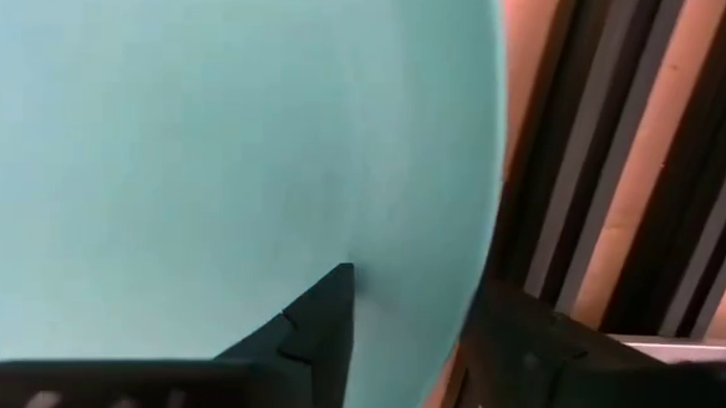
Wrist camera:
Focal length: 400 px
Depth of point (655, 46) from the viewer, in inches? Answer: 4 inches
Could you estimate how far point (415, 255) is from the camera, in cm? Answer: 10 centimeters
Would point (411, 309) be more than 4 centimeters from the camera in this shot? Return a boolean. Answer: true
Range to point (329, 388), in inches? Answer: 3 inches
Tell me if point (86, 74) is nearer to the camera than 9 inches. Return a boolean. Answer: true
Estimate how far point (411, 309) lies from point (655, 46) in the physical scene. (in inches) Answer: 4 inches
